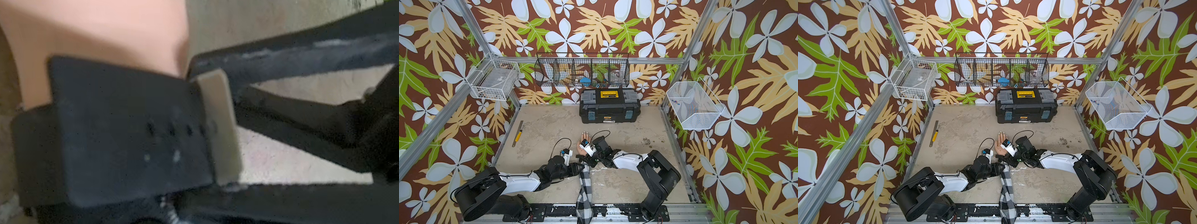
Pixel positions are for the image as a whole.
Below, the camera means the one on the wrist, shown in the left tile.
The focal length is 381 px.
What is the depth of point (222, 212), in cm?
8.2
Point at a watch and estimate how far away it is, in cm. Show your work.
Location: (121, 143)
Edges: (99, 62), (119, 204)
Size in the image = sqrt((119 - 99)^2 + (204 - 62)^2) = 143 px
Actual size: about 2.8 cm
Depth = focal length * actual size / size in the image = 381 * 2.8 / 143 = 7.5 cm
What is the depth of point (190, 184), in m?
0.089
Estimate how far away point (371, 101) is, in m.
0.121
